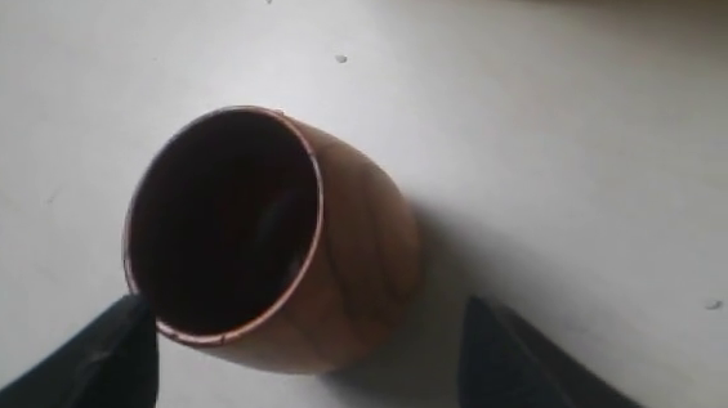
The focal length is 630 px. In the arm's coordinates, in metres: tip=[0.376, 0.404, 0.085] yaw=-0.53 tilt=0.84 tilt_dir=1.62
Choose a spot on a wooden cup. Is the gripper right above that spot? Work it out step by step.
Wooden cup: pixel (272, 242)
Spot straight below the gripper: (473, 358)
Offset right in the picture ≈ -0.067 m
Offset up in the picture ≈ 0.041 m
Picture right, in the arm's axes = (cos(yaw), sin(yaw)) = (cos(-0.53), sin(-0.53)) = (0.863, -0.506)
Picture up, in the arm's axes = (-sin(yaw), cos(yaw)) = (0.506, 0.863)
Move = offset right × picture right + offset up × picture up = -0.067 × (0.863, -0.506) + 0.041 × (0.506, 0.863) = (-0.037, 0.069) m
New position = tip + move = (0.376, 0.404) + (-0.037, 0.069) = (0.339, 0.473) m
Length of the move = √((-0.037)² + 0.069²) = 0.078 m
Lined up (within 0.02 m)? 0.078 ≥ 0.02, so no
